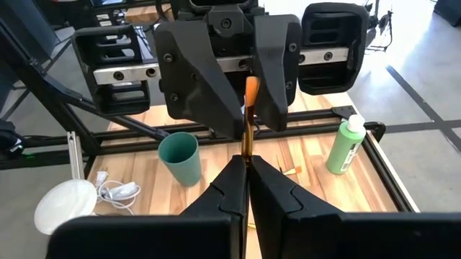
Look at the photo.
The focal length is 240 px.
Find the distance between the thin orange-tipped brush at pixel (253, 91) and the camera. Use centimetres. 11.1
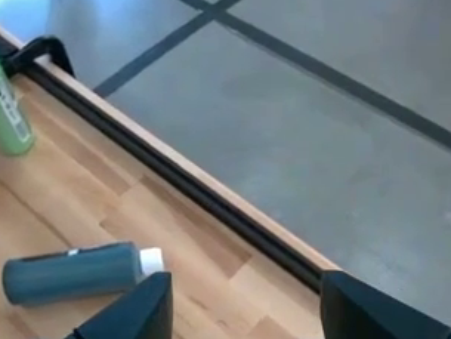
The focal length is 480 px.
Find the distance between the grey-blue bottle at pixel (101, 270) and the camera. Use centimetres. 49.0
